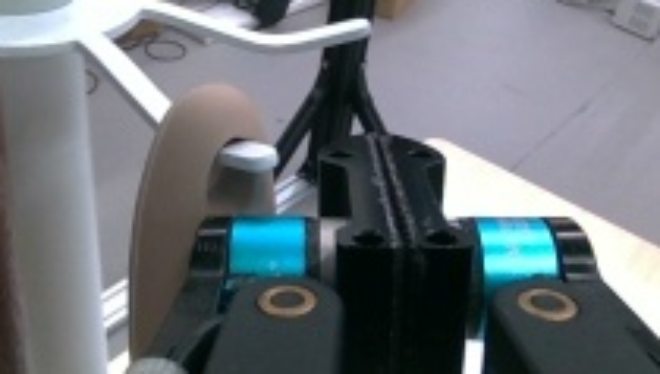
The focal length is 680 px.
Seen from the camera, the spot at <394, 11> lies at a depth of 277.0 cm.
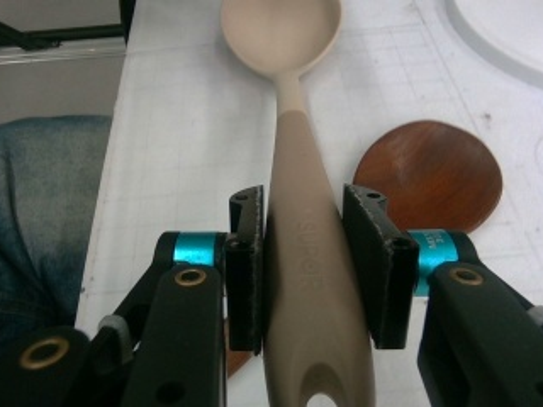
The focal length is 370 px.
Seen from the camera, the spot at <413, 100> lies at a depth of 25.8 cm.
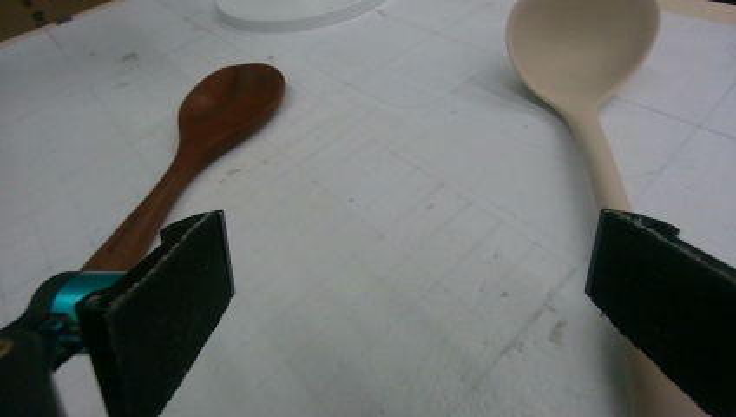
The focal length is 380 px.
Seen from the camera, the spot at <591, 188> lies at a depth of 19.5 cm.
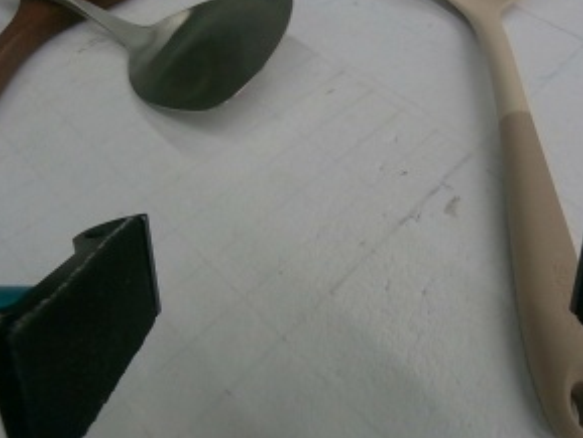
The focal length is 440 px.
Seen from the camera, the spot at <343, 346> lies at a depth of 14.6 cm.
